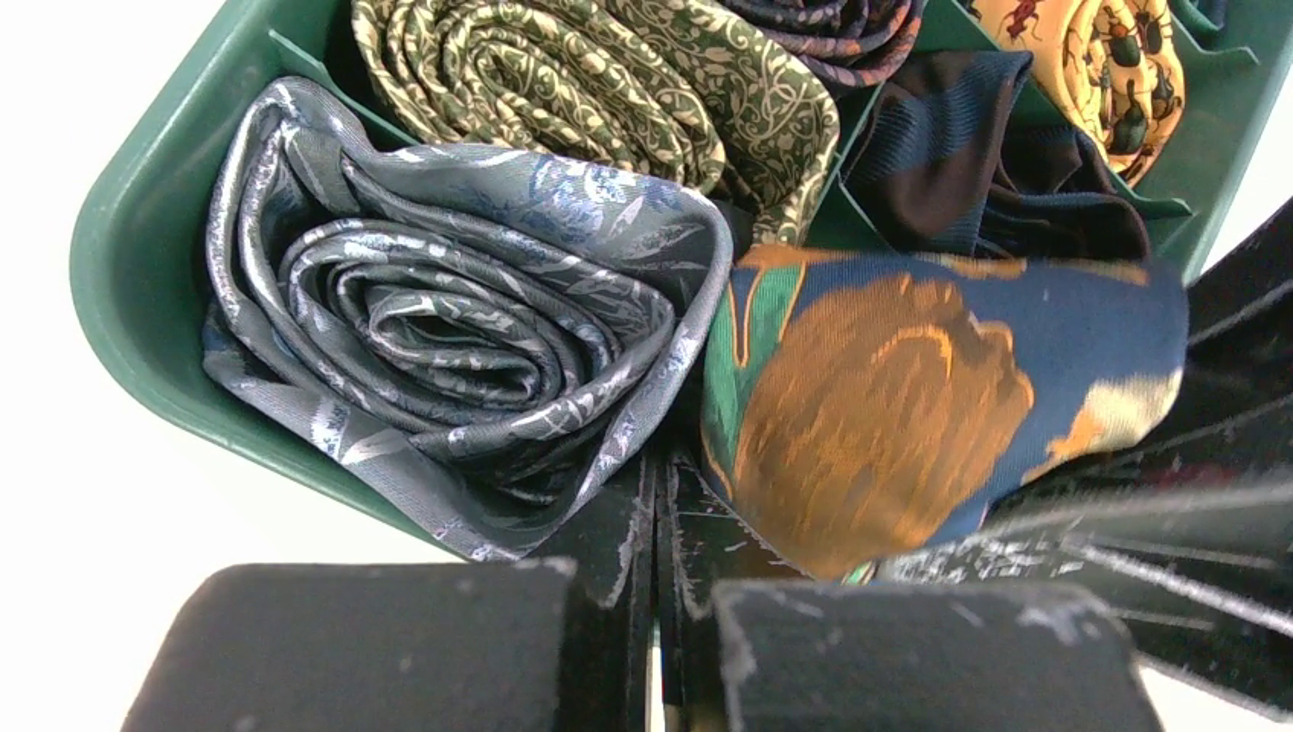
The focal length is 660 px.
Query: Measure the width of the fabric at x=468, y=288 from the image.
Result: 7.0 centimetres
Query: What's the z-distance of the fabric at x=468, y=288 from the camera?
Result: 13.2 centimetres
